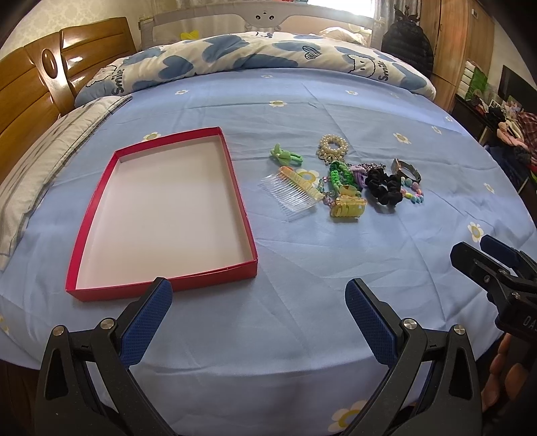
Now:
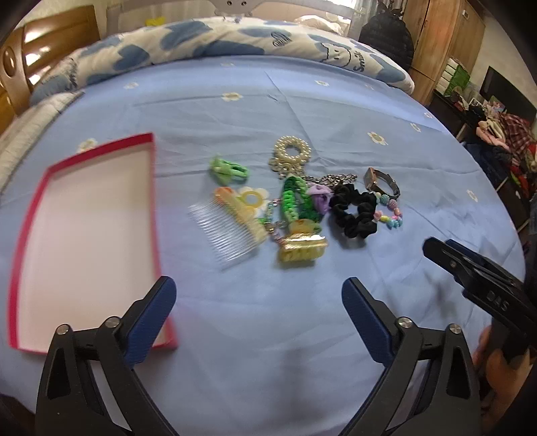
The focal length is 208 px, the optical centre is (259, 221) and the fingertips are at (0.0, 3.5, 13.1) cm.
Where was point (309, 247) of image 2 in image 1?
[354, 204]
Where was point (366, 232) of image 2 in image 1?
[395, 199]
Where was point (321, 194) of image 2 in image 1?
[360, 171]
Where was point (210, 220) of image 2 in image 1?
[277, 189]
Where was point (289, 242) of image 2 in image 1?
[339, 200]
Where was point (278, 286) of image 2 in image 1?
[333, 234]
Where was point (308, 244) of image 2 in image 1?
[353, 202]
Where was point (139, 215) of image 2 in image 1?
[217, 186]
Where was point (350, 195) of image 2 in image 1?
[380, 176]
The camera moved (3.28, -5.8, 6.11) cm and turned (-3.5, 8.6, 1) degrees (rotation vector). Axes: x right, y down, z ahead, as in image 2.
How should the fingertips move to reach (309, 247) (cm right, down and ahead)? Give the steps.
In image 1: (354, 204)
Lens distortion: small
With the camera's turn undone = (354, 204) rotated by (3.5, -8.6, -1) degrees = (319, 191)
Disparity in y = 191 - 247 = -56 px
Pixels from centre = 191 - 221 = -30 px
Depth = (focal length · move down - pixels from centre · move ahead) / disparity = (208 · (-5.8) - (-30) · 6.11) / (-56) = (-1206.4 - (-183.3)) / (-56) = -1023.1 / (-56) = 18.3 cm
Right of the camera ≈ 4.6 cm
Down from the camera ≈ 2.4 cm
From the fingertips = (right, down, depth) - fingertips = (4.6, 2.4, 18.3) - (0.0, 3.5, 13.1) = (4.6, -1.1, 5.2) cm
Between the fingers? no
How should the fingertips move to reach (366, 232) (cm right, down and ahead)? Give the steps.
In image 1: (395, 199)
Lens distortion: too large to triangulate
Depth by eye ≈ 19.3 cm
Right of the camera ≈ 11.1 cm
Down from the camera ≈ 1.2 cm
From the fingertips = (right, down, depth) - fingertips = (11.1, 1.2, 19.3) - (0.0, 3.5, 13.1) = (11.1, -2.3, 6.2) cm
Between the fingers? no
